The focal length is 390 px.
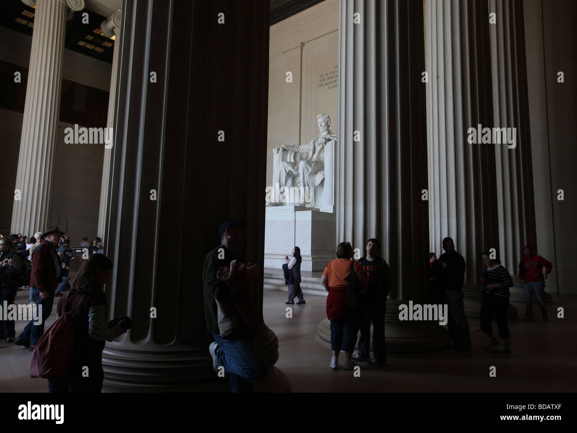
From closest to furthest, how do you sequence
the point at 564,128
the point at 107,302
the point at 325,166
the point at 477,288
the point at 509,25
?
1. the point at 107,302
2. the point at 477,288
3. the point at 509,25
4. the point at 564,128
5. the point at 325,166

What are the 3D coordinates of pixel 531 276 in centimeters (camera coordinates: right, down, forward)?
(467, 115, 750)

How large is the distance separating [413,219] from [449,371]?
6.50 ft

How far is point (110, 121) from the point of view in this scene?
1735 centimetres

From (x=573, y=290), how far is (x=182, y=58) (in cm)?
1327

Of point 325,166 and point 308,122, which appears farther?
point 308,122

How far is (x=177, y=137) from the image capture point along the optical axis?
9.92ft

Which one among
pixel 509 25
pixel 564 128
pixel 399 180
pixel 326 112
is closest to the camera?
pixel 399 180

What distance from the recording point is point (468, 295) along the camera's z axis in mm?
7693

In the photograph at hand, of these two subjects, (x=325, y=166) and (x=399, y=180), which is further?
(x=325, y=166)

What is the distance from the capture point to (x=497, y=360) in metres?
4.70

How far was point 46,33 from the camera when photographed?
16342mm

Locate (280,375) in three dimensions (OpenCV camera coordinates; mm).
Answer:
(-68, 1325, 3254)

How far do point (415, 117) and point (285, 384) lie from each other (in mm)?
4128

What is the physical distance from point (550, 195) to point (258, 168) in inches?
485

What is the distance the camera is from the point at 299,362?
4480 mm

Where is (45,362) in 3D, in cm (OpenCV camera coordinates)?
(-125, 75, 202)

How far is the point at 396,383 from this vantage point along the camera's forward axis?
12.7 ft

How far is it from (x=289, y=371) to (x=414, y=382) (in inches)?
50.1

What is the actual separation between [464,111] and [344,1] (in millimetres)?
3632

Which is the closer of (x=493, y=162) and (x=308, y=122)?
(x=493, y=162)

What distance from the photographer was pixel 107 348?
114 inches

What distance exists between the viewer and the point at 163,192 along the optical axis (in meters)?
2.94
